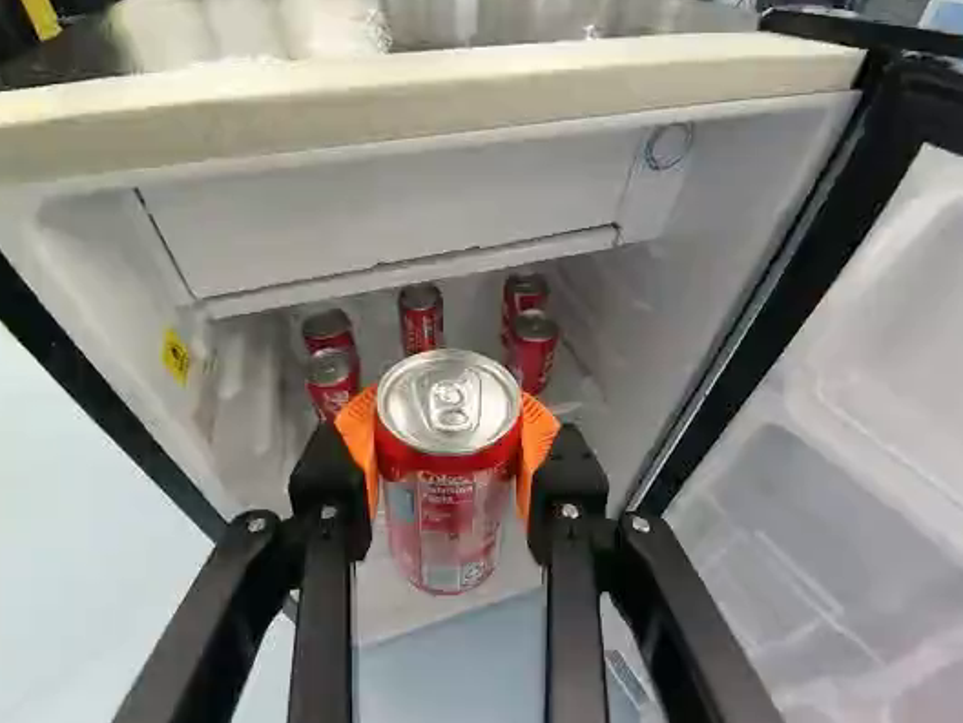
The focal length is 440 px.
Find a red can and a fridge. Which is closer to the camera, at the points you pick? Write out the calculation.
Red can: pixel (535, 331), depth: about 49.9 cm
Fridge: pixel (761, 218), depth: about 30.0 cm
Depths: 30.0 < 49.9
Closer: fridge
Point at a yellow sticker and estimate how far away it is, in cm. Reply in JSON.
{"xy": [174, 355], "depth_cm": 28.3}
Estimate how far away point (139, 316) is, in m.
0.25
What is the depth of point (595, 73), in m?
0.19
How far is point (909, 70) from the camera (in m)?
0.21
